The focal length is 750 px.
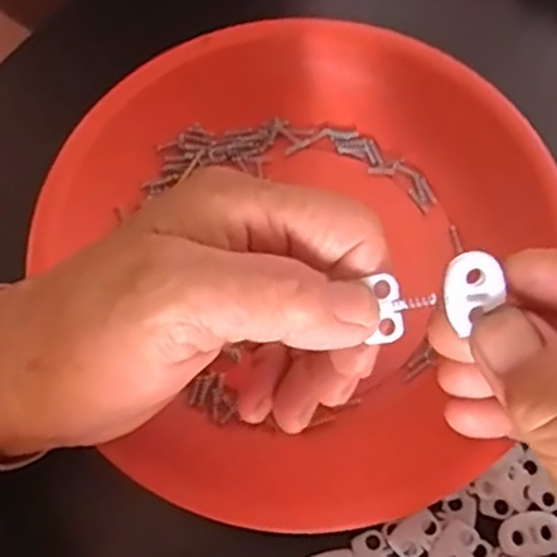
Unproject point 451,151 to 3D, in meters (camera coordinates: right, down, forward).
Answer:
(0.071, -0.052, 0.309)

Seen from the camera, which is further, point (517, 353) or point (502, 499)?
point (502, 499)

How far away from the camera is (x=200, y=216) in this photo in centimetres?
19.1

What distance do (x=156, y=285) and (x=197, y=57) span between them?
160mm

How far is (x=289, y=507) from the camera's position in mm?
243

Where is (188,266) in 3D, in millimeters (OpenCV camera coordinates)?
(-21, -3, 177)

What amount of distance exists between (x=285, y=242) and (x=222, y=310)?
3.2 centimetres

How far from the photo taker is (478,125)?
0.303 metres

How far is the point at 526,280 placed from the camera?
0.190m

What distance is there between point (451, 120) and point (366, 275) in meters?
0.130

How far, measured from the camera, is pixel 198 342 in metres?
0.179

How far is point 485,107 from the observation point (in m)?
0.301

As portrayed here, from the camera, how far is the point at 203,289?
6.89 inches

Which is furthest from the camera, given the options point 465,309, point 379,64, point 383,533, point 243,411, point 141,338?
point 379,64

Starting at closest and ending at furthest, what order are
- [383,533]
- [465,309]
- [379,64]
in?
[465,309]
[383,533]
[379,64]

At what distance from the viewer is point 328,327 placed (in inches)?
7.47

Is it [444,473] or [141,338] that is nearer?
[141,338]

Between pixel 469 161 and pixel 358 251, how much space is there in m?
0.126

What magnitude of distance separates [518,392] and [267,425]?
0.119m

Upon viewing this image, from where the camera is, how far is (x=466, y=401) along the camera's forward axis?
0.695ft

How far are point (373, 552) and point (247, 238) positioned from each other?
12.9 centimetres

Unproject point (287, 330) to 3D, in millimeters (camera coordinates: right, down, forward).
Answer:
(2, 13, 186)

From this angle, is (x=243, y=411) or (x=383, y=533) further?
(x=383, y=533)
